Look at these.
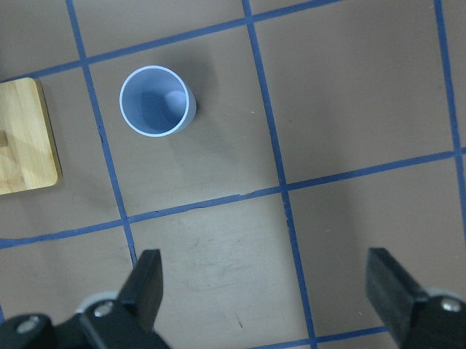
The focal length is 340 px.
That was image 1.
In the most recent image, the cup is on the left.
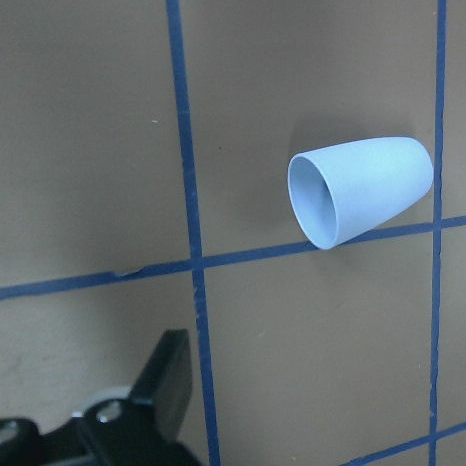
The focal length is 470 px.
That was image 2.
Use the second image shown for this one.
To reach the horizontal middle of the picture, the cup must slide left.
